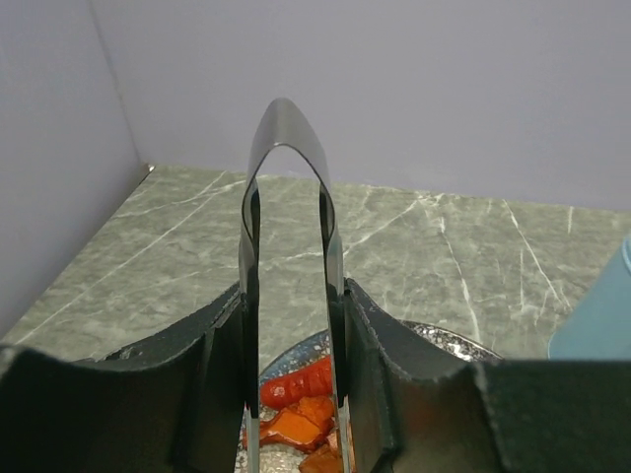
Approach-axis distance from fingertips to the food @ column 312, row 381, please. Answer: 28 mm.
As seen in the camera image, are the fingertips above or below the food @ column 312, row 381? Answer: Above.
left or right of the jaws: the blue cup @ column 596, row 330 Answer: Right.
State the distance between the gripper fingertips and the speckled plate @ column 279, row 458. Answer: 209 mm.
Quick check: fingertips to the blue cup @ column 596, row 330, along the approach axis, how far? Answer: 58 mm.
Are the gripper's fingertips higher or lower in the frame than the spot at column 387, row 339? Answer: Higher.
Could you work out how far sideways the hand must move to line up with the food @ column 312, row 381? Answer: Right 4 mm.
